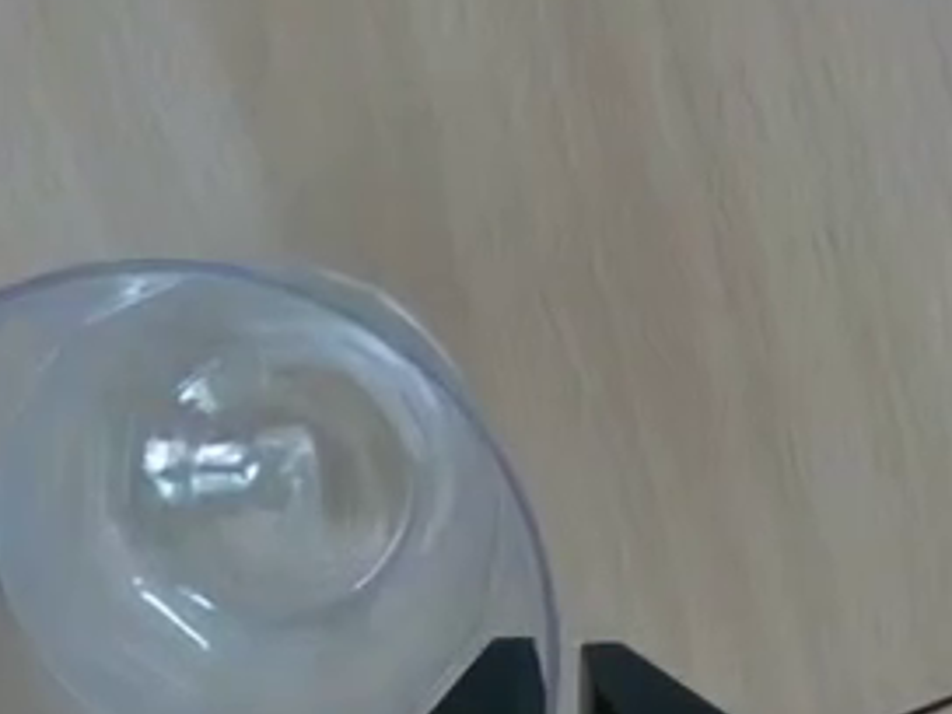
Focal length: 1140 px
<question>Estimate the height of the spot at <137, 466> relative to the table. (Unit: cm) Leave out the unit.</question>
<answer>1.7</answer>
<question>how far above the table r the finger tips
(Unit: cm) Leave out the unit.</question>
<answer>8.1</answer>
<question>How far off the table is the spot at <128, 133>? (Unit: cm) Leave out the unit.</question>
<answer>0.0</answer>
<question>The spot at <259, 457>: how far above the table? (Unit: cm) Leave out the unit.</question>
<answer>1.5</answer>
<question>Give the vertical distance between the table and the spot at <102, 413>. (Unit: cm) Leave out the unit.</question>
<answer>1.6</answer>
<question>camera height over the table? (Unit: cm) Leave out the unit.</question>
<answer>18.4</answer>
